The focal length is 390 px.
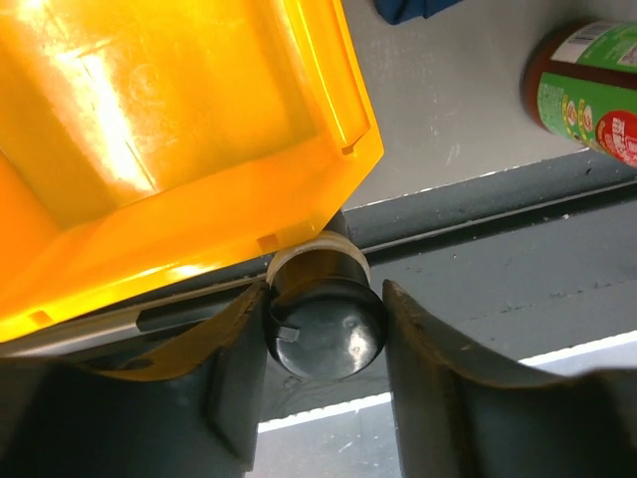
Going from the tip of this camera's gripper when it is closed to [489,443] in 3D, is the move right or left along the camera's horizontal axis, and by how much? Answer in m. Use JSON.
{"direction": "right", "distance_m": 0.022}

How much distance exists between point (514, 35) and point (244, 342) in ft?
0.618

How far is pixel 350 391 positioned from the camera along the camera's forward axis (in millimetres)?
289

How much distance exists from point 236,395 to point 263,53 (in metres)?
0.146

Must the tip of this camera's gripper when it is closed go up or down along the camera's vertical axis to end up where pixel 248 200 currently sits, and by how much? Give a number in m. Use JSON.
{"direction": "up", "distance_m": 0.035}

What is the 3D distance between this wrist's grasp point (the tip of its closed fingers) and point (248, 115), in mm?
95

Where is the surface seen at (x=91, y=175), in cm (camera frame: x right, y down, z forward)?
(-11.6, -3.2, 19.2)

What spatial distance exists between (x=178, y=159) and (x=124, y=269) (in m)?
0.073

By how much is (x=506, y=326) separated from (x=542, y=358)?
5.3 cm

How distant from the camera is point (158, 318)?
24.7cm

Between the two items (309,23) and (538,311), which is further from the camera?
(538,311)

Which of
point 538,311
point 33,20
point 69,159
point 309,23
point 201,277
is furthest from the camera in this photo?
point 538,311

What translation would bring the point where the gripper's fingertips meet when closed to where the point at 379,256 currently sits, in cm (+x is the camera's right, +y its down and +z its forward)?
(3.4, -0.9, 9.7)

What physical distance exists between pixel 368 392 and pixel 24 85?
0.276 metres

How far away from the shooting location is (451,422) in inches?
2.37

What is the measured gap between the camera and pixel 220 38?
16.9 centimetres

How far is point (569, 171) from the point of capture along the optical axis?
9.65 inches

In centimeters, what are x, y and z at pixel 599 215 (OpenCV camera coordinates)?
(17.4, -1.5, 24.2)

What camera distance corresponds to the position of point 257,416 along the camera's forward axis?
4.60 inches

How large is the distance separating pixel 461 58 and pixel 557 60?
4.2cm

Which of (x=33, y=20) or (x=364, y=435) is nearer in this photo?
(x=33, y=20)

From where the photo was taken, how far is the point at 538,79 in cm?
18.4

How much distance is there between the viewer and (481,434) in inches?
2.19

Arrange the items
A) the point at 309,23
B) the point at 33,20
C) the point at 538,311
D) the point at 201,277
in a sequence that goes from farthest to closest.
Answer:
the point at 538,311, the point at 201,277, the point at 33,20, the point at 309,23

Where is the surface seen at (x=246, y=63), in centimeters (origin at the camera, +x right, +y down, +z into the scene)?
(-3.5, -8.0, 17.5)

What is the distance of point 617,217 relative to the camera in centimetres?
24.4

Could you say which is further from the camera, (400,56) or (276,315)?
(400,56)
